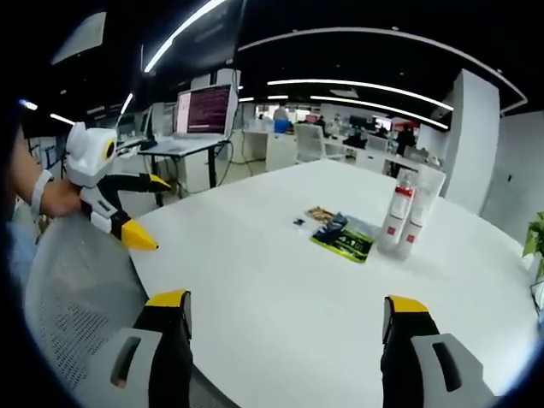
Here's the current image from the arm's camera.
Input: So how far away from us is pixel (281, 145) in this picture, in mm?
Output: About 2826 mm.
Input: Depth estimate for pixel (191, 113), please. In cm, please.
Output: About 70.4 cm.
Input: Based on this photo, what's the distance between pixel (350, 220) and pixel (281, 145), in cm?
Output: About 260.6 cm.
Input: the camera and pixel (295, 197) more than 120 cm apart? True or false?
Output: False.
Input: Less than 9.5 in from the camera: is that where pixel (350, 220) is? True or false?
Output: False.
